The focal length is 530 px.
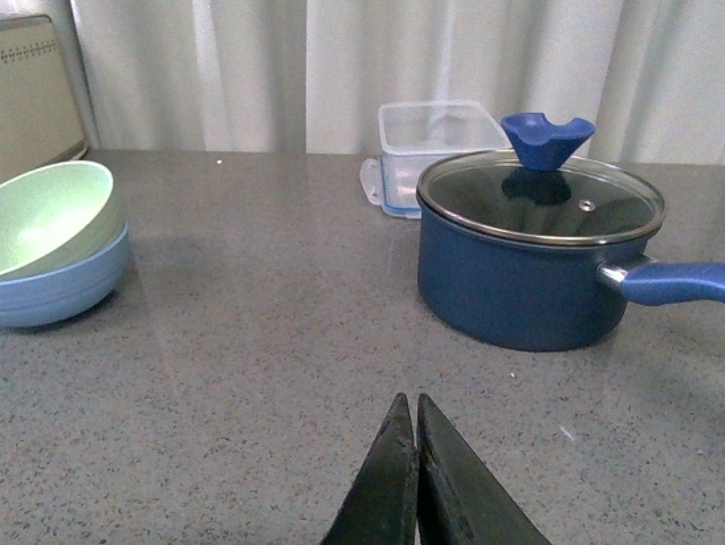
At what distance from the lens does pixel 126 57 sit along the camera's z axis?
0.697 m

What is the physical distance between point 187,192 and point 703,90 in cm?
66.0

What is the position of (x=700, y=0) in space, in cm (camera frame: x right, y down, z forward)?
(39.8, -32.0, 63.3)

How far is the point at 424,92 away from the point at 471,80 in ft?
0.204

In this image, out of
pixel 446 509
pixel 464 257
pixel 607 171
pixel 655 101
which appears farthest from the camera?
pixel 655 101

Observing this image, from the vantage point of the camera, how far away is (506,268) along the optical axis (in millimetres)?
327

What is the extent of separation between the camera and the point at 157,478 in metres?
0.265

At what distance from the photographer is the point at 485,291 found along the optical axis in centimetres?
34.4

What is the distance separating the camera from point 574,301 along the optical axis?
0.333 m

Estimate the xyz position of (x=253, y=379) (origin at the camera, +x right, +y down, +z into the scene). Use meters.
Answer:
(-0.069, 0.068, 0.331)

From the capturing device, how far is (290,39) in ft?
2.279

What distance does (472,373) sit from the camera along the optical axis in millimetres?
338

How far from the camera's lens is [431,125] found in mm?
729

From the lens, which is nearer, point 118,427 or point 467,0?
point 118,427

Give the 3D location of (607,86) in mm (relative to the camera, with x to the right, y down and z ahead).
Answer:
(323, -244, 703)

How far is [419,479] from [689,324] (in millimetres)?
386

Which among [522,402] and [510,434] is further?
[522,402]

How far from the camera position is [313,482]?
0.264 meters

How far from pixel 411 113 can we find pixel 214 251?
1.195 feet

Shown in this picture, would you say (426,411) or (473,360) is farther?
(473,360)

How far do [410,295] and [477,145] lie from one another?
360 millimetres

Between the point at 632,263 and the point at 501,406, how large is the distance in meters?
0.118

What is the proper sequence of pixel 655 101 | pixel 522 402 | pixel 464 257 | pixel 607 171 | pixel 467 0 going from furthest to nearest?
pixel 655 101 → pixel 467 0 → pixel 607 171 → pixel 464 257 → pixel 522 402
